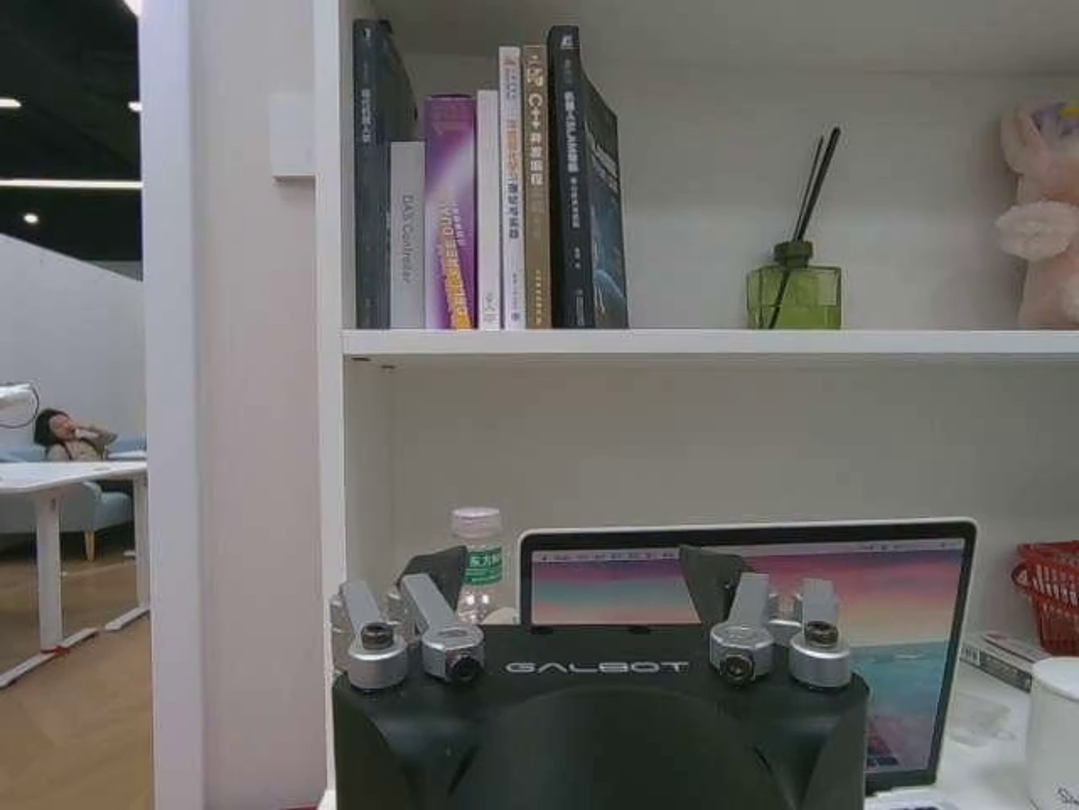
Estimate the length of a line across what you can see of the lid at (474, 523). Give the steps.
True size ≈ 3.8 cm
Edges: (452, 523), (501, 523)
Apparent size = 501 − 452 = 49 px
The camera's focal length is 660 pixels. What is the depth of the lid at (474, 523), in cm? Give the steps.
Distance = focal length × true size ÷ apparent size = 660 × 3.8 ÷ 49 = 51.2 cm
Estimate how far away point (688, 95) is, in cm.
71.4
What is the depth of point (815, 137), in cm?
72.9
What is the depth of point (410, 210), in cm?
54.3
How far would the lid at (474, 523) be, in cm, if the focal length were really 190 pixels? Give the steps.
Distance = focal length × true size ÷ apparent size = 190 × 3.8 ÷ 49 = 14.7 cm
